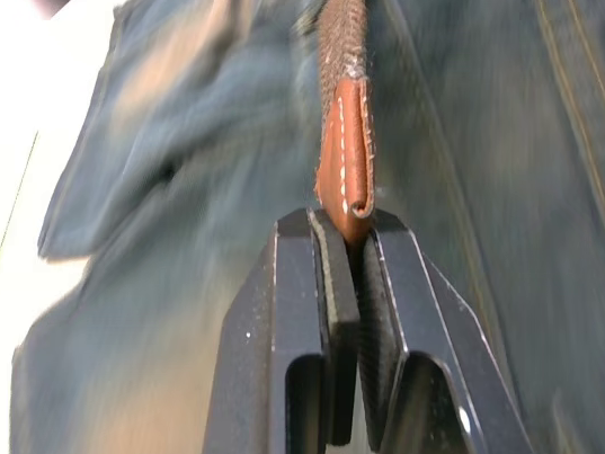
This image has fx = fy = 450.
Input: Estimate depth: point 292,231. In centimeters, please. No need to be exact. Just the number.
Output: 7
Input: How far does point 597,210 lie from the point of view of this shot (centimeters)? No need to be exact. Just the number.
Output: 13
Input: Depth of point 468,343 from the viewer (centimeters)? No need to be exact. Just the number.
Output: 6
